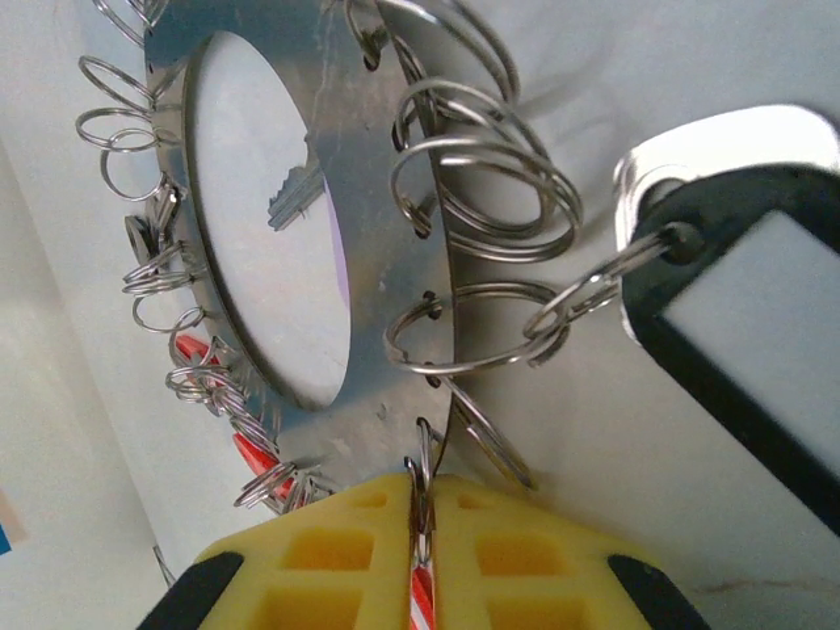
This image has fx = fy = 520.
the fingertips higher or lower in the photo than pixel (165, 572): higher
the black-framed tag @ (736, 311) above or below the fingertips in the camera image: above
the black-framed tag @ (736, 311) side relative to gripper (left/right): right
